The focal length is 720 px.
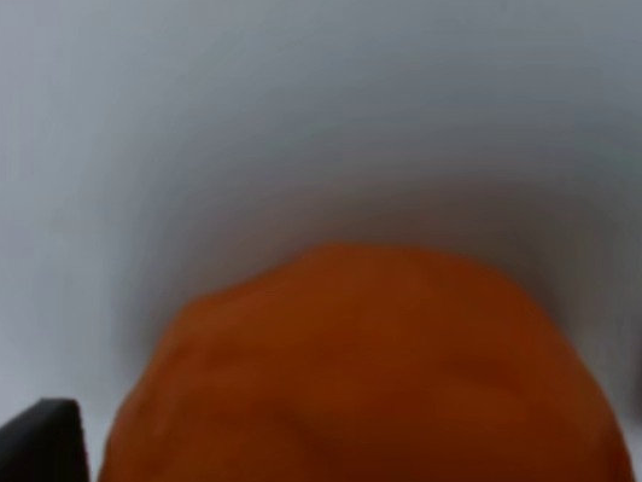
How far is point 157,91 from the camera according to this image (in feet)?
0.362

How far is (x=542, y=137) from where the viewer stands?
0.358 feet

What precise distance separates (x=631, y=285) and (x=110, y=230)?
0.280ft

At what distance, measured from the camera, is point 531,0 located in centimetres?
10.2

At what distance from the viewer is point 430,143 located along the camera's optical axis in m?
0.111

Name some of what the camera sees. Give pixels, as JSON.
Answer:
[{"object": "orange", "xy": [367, 398]}]

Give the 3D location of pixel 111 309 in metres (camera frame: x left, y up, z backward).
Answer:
(0.036, -0.012, -0.126)

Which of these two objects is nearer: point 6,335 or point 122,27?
point 122,27

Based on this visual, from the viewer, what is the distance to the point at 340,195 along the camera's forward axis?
0.115 metres

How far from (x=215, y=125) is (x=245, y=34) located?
1.4cm

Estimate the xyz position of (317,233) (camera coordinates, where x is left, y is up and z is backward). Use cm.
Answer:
(0.0, 0.1, -11.9)

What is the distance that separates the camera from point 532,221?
11.5 centimetres

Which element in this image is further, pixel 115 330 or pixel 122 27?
pixel 115 330

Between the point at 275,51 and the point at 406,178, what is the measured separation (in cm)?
2.8

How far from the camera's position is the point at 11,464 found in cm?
9.8

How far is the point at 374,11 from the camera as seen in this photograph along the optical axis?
0.341 feet

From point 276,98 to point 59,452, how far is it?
62 mm
